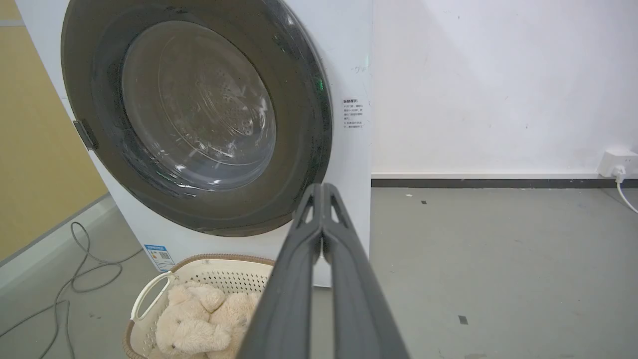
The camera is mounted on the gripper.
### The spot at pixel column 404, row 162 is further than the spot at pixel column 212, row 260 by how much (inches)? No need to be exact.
15

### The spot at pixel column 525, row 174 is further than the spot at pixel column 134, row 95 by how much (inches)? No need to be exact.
18

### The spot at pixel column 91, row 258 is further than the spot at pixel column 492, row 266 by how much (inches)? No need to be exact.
6

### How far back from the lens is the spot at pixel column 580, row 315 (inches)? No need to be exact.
20

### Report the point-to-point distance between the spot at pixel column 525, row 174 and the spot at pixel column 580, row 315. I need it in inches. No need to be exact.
22

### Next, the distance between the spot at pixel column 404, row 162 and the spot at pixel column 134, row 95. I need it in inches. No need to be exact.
34

